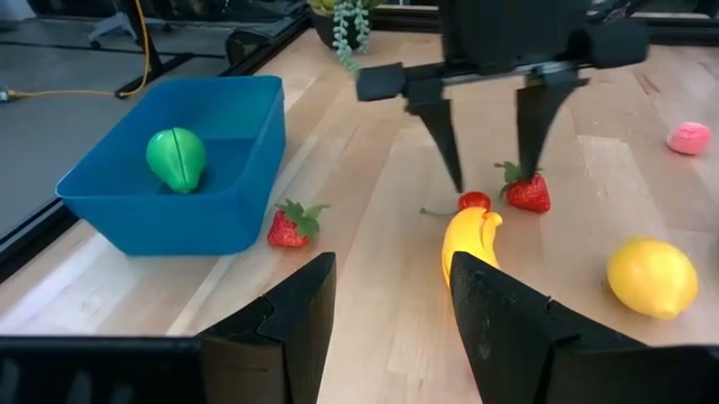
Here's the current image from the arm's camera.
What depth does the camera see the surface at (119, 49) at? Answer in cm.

~306.5cm

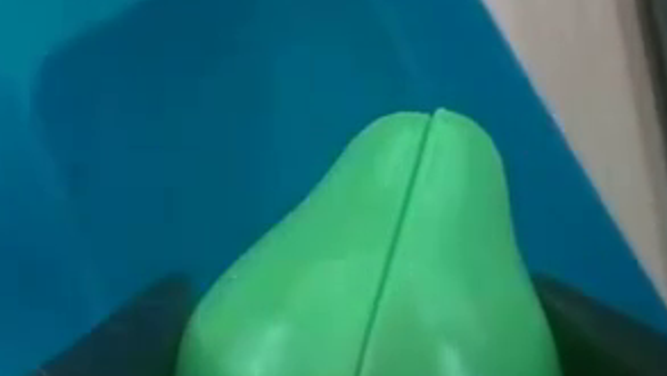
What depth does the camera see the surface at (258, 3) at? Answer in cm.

~21.0cm

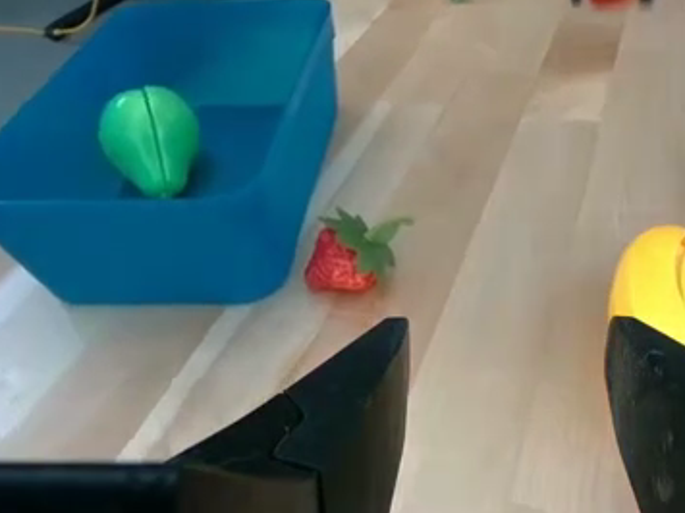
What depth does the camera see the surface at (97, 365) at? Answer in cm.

~27.9cm

